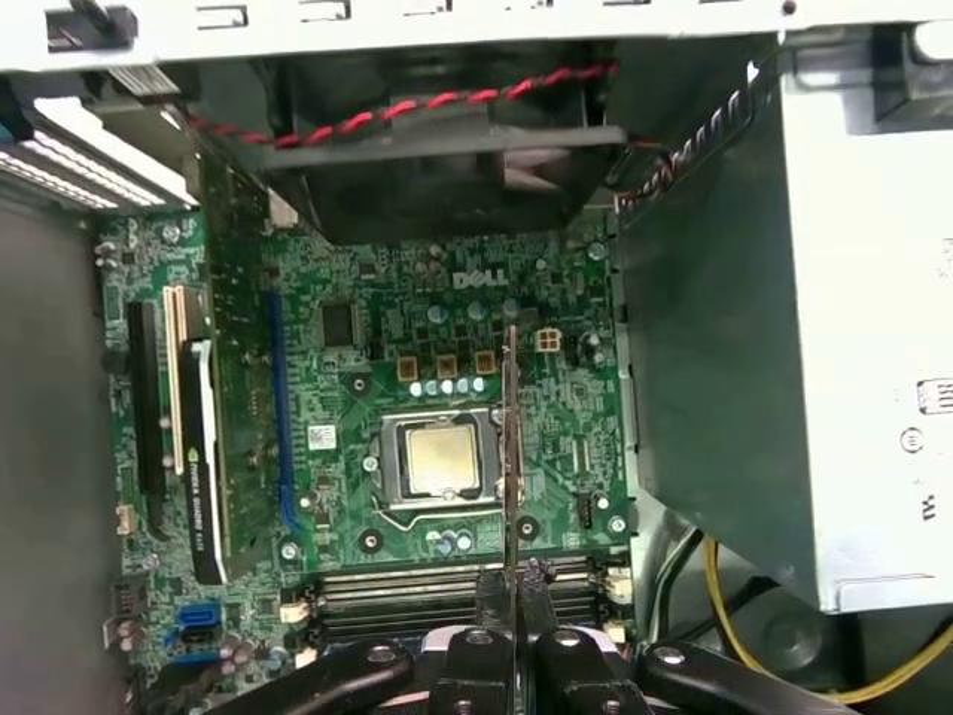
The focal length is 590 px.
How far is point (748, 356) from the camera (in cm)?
17.3
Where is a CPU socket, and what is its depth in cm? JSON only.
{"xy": [438, 455], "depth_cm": 27.9}
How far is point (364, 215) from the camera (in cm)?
20.2
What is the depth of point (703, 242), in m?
0.198
